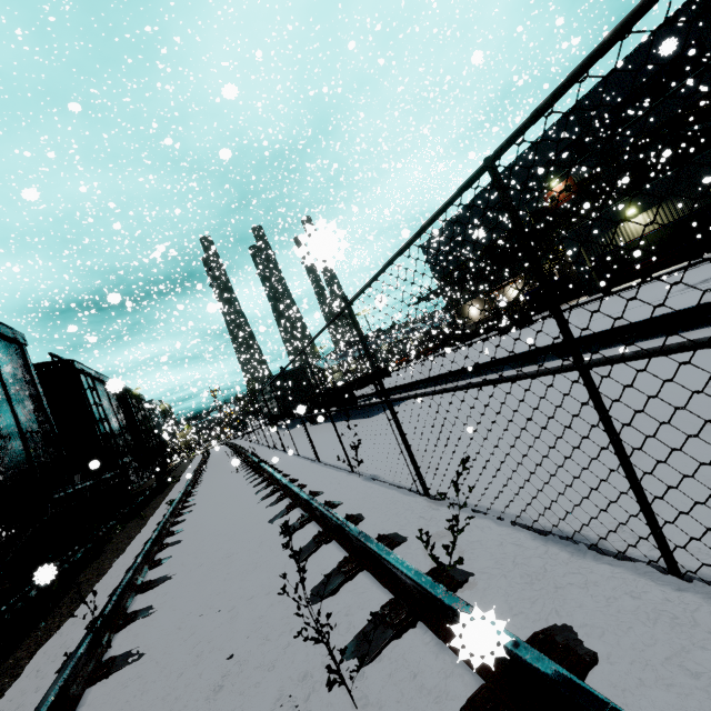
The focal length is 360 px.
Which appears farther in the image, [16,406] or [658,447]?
[16,406]

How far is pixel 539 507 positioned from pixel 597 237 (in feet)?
91.0

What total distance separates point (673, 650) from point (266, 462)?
369 inches

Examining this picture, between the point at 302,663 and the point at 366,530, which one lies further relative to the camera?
the point at 366,530

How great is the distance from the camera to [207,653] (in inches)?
92.2

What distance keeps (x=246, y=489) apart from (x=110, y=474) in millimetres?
5260

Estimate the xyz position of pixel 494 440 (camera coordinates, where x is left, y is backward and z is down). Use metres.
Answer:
(-1.76, -4.50, 1.07)

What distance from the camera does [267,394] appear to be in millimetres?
30625

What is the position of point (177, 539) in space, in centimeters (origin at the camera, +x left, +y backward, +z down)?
(281, -560, 290)

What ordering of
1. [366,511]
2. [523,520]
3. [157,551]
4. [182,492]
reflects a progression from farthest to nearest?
[182,492] → [157,551] → [366,511] → [523,520]

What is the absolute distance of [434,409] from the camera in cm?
1012

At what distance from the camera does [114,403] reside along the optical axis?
44.2 feet

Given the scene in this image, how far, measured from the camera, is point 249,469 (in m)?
10.1

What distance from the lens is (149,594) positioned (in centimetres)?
377

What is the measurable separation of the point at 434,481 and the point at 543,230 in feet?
127

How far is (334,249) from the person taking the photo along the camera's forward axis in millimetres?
1080

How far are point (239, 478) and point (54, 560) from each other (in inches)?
182

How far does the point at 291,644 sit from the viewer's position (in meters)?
2.11

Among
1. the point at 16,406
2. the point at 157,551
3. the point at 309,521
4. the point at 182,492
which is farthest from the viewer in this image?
the point at 182,492

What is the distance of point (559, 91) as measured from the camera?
4.28 ft

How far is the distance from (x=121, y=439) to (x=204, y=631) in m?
12.1

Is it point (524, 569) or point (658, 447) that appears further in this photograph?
point (658, 447)

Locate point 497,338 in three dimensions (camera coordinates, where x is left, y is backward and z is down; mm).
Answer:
(-10945, -27469, -1331)
